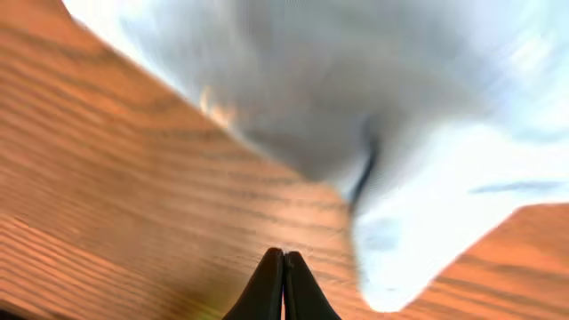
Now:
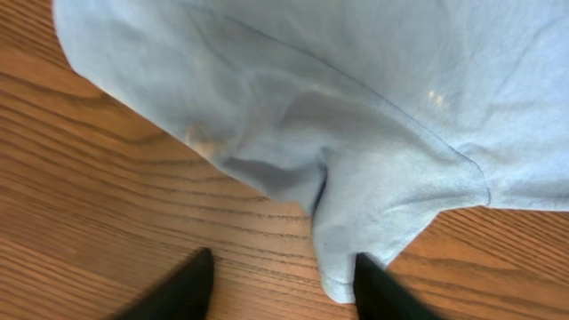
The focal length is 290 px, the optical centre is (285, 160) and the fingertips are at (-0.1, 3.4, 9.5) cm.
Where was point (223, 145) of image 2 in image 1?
[247, 112]
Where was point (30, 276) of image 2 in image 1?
[34, 257]
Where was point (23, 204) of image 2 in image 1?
[24, 177]
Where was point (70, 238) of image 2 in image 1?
[74, 218]
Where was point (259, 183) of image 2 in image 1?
[288, 160]
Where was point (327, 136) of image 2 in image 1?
[379, 103]
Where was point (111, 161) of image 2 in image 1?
[116, 129]
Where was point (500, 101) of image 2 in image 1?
out of view
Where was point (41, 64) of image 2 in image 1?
[34, 9]
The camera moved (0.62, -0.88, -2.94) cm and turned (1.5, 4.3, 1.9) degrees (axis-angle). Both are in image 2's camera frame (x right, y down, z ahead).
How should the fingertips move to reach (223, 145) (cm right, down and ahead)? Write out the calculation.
Same point in image 1: (247, 112)
Lens distortion: small
Without the rotation = (247, 112) rotated by (-1.5, -4.3, -1.9) degrees = (223, 121)
Shift in y = 121 - 145 = -24 px
Pixels from centre = 121 - 160 = -39 px
Depth = (focal length × move down - pixels from centre × move ahead) / shift = (290 × (-0.88) - (-39) × (-2.94)) / (-24) = (-255.2 - 114.66) / (-24) = -369.86 / (-24) = 15.4 cm
Right of the camera = (x - centre x) × depth / focal length = (223 - 285) × 15.4 / 290 = -3.3 cm
Down from the camera = (y - centre y) × depth / focal length = (145 - 160) × 15.4 / 290 = -0.8 cm
Offset = (right, down, depth) - fingertips = (-3.3, -0.8, 15.4) - (-0.1, 3.4, 9.5) = (-3.2, -4.2, 5.9) cm
Between the fingers? no
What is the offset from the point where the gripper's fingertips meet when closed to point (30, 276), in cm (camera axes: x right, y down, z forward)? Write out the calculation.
Same point in image 1: (34, 257)
Lens distortion: small
Without the rotation = (34, 257) rotated by (-1.5, -4.3, -1.9) degrees = (-6, 282)
Shift in x = -6 - 30 = -36 px
Pixels from centre = -6 - 285 = -291 px
Depth = (focal length × move right - pixels from centre × move ahead) / shift = (290 × 0.62 - (-291) × (-2.94)) / (-36) = (179.8 - 855.54) / (-36) = -675.74 / (-36) = 18.8 cm
Right of the camera ≈ -16.8 cm
Down from the camera ≈ 7.6 cm
Offset = (right, down, depth) - fingertips = (-16.8, 7.6, 18.8) - (-0.1, 3.4, 9.5) = (-16.7, 4.2, 9.3) cm
Between the fingers? no
